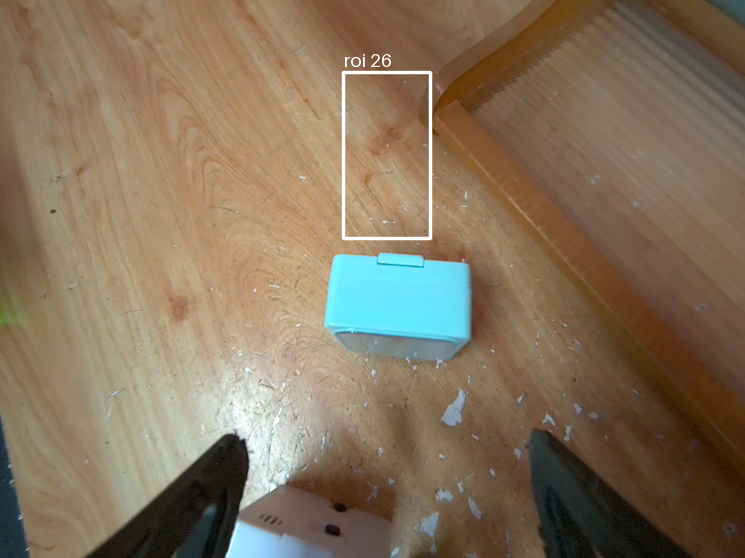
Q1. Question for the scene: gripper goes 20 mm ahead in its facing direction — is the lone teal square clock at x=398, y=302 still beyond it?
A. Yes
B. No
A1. A.

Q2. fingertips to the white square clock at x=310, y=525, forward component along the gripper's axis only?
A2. 7 mm.

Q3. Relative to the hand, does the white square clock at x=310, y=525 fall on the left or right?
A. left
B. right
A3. A.

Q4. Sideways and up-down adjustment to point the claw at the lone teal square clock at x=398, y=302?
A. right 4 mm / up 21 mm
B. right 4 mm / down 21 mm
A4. A.

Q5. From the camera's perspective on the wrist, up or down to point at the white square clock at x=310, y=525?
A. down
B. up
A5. A.

